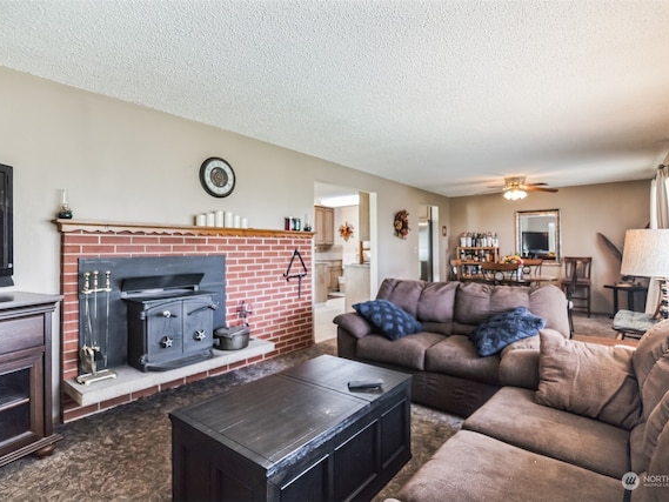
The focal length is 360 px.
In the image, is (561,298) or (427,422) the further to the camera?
(561,298)

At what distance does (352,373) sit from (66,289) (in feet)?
6.67

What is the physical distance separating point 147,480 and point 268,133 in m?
2.93

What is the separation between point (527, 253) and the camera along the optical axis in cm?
715

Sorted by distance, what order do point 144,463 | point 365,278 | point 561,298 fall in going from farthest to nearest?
point 365,278 → point 561,298 → point 144,463

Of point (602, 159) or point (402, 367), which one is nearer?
point (402, 367)

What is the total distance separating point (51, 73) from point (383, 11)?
7.13 ft

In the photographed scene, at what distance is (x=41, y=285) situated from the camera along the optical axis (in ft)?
7.77

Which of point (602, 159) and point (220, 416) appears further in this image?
point (602, 159)

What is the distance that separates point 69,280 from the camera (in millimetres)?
2469

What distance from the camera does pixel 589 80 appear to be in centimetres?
242

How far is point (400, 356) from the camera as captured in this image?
2.83 m

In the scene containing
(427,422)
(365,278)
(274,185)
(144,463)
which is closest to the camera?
(144,463)

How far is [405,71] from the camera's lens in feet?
7.52

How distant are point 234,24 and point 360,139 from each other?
2.09 m

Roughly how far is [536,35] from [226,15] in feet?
5.28

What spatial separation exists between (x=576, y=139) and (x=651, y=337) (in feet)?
9.45

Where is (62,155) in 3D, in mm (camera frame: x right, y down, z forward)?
(-1892, -663, 2475)

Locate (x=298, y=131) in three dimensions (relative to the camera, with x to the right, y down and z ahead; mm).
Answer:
(-355, -1165, 3463)

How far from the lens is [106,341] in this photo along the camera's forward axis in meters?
2.62

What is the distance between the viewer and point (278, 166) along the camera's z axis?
4.00 meters

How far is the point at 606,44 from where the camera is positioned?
6.51ft

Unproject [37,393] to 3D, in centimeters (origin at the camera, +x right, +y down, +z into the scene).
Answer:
(-169, 81, 202)
